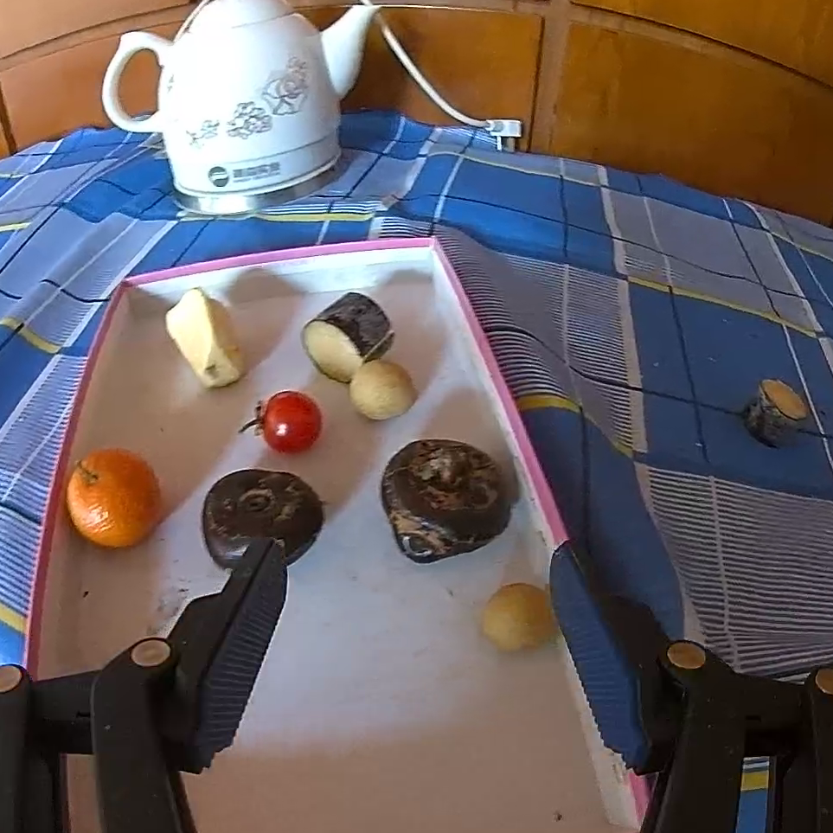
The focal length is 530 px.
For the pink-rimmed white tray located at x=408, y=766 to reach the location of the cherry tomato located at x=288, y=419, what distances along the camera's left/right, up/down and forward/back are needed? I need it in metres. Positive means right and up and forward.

[-0.049, 0.111, 0.068]

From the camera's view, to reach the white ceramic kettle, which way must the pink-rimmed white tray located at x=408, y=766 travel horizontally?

left

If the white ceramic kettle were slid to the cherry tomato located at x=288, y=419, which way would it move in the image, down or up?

down

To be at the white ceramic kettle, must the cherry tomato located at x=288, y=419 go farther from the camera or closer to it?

farther

